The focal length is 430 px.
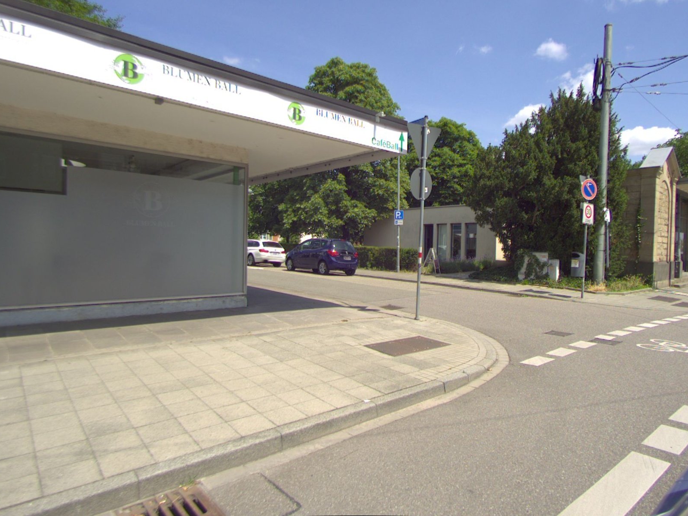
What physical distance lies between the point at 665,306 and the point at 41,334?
13.5 meters

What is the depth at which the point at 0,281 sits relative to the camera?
619 cm

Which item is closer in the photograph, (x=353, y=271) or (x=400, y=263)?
(x=353, y=271)

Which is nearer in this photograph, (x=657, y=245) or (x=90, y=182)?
(x=90, y=182)

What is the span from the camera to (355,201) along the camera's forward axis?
2684 cm

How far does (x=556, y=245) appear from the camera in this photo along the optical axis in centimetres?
1492

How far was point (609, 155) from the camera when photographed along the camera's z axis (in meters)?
14.6

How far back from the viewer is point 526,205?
53.8ft

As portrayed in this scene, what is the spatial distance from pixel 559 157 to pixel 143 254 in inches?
554

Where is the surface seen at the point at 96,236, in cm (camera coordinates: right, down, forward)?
(-391, -33, 692)

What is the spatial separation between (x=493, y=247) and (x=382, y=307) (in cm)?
1451

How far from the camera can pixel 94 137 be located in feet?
22.3

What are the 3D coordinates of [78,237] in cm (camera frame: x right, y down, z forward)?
(-410, -31, 678)

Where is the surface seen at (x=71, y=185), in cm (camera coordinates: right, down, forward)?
(-414, -107, 667)

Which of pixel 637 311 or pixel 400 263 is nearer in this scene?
pixel 637 311

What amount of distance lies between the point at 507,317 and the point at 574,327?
1316 millimetres

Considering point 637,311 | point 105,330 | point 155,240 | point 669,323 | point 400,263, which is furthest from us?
point 400,263

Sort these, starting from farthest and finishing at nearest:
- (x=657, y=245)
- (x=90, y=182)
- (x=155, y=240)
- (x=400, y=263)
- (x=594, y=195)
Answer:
1. (x=400, y=263)
2. (x=657, y=245)
3. (x=594, y=195)
4. (x=155, y=240)
5. (x=90, y=182)

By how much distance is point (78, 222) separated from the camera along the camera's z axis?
6758 mm

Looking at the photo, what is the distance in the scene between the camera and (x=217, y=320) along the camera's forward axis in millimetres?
6965

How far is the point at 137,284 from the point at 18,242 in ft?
5.50

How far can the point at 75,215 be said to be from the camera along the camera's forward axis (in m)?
6.74

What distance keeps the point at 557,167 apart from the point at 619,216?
2975 mm
